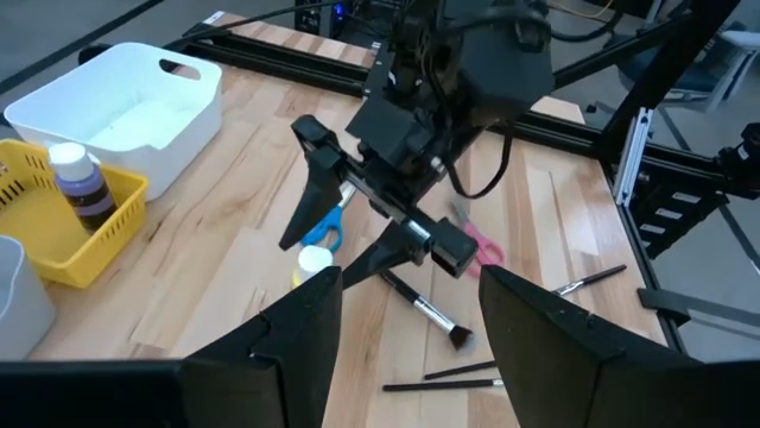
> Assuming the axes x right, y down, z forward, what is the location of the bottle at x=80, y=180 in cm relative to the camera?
(-26.2, -3.3, 33.0)
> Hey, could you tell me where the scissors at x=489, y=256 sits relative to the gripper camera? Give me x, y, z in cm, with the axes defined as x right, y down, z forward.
(13.0, 4.6, 46.4)
